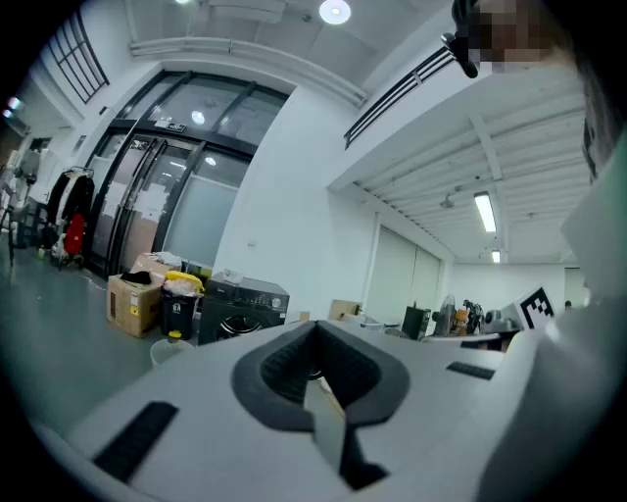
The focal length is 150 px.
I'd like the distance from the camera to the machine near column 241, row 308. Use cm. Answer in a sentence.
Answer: Looking through the camera, the machine near column 241, row 308 is about 90.4 centimeters away.
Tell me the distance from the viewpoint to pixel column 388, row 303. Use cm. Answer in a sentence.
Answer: Relative to the camera, pixel column 388, row 303 sits at a depth of 283.7 centimeters.
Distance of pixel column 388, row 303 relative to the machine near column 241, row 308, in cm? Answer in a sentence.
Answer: A straight line from the machine near column 241, row 308 to pixel column 388, row 303 would be 288.8 centimeters long.
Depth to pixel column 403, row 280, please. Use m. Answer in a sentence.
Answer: In this image, the depth of pixel column 403, row 280 is roughly 3.063 meters.
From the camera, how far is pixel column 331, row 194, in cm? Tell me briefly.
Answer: The depth of pixel column 331, row 194 is 226.0 centimeters.
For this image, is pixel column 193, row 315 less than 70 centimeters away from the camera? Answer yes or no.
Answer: No
